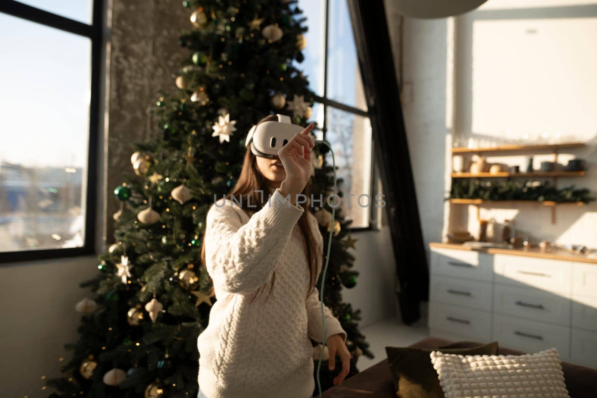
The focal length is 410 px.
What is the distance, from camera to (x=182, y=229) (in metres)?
1.73

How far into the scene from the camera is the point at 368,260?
3.92 meters

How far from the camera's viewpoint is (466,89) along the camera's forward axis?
406 centimetres

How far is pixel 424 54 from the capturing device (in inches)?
167

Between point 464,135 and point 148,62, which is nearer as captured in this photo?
point 148,62

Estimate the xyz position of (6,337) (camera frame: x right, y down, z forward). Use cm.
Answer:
(-134, 64, 188)

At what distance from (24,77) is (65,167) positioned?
1.57 ft

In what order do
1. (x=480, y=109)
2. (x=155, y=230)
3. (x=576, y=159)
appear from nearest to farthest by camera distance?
1. (x=155, y=230)
2. (x=576, y=159)
3. (x=480, y=109)

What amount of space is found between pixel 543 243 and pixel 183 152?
120 inches

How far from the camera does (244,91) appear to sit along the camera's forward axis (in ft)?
5.72

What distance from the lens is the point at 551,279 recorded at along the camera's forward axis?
119 inches

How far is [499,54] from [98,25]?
3.44 meters

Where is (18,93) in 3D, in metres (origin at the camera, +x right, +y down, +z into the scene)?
(-1.38, -0.52, 2.01)

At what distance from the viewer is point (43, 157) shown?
209 centimetres

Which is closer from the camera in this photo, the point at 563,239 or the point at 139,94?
the point at 139,94

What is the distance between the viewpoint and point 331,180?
6.66ft

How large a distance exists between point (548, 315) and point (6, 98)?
3.66 metres

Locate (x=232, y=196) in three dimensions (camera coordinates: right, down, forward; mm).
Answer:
(-169, -7, 1045)

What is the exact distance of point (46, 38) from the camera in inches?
82.2

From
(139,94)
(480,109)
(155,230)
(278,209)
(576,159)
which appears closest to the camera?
(278,209)

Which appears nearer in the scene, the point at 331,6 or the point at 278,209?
the point at 278,209

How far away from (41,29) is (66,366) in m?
1.65

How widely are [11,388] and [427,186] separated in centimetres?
365
